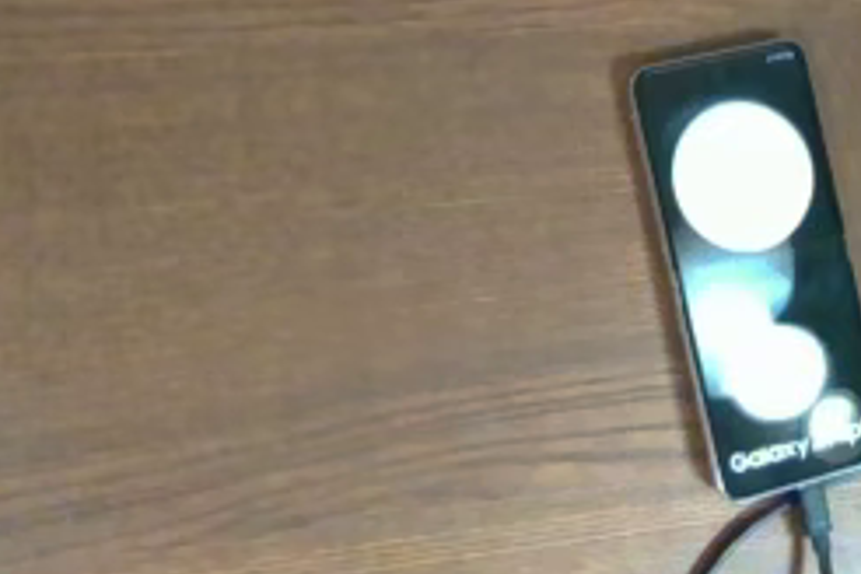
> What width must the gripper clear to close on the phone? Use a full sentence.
Edge to edge, the phone spans 69 millimeters.
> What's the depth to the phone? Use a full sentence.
The range from the camera to the phone is 428 millimeters.
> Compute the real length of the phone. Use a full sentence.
The actual length of the phone is close to 166 millimeters.
